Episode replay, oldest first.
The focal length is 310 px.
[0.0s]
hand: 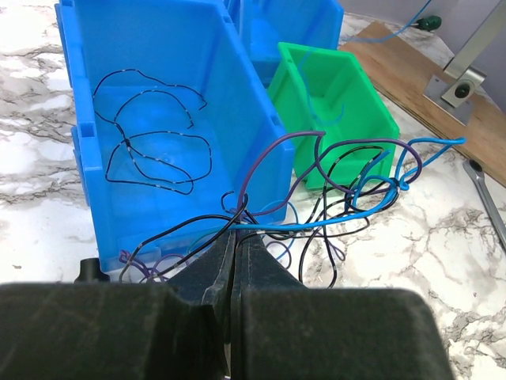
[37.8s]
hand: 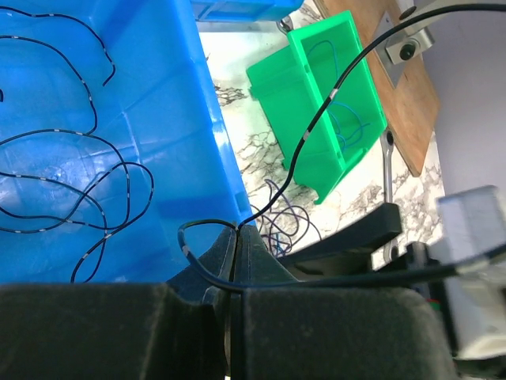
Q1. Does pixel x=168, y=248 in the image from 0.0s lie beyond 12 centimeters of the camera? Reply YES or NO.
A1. YES.

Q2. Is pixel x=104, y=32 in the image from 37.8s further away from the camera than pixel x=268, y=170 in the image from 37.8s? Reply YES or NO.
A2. NO.

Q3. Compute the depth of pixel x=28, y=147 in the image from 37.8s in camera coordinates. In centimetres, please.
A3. Its depth is about 20.5 centimeters.

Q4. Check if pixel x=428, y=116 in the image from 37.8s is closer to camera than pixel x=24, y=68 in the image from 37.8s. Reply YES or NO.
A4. NO.

